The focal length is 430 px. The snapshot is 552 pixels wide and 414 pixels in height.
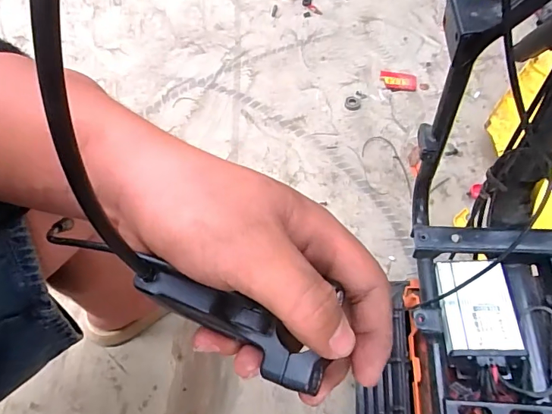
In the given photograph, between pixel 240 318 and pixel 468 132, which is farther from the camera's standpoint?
pixel 468 132

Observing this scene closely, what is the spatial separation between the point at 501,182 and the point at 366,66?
64.6cm

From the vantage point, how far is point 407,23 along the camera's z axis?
1122 millimetres

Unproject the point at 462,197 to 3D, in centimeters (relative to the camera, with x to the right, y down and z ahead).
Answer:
(37.0, -1.9, 84.7)

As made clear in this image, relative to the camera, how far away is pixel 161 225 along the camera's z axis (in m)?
0.166

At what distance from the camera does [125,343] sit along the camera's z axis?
28.33 inches

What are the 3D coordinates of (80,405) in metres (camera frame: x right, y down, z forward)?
(-0.310, 0.315, 0.677)

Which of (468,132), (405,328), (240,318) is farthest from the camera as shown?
(468,132)

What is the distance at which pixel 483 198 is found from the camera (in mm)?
496

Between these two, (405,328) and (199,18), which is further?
(199,18)

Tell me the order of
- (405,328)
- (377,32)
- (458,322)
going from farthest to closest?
(377,32) > (405,328) > (458,322)

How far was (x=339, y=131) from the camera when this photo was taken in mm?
943

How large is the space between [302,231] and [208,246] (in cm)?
4.5

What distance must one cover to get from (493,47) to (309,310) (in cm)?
111.1

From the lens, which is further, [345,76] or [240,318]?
[345,76]

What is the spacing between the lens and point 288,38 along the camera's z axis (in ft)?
3.587

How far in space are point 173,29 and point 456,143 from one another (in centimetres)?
75.6

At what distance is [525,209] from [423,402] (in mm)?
243

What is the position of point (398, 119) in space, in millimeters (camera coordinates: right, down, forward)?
(272, -195, 947)

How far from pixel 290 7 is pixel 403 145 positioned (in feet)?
1.719

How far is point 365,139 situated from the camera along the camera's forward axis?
924 mm

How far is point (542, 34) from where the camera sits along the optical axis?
0.588 m

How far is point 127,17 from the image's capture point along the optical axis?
113.4cm
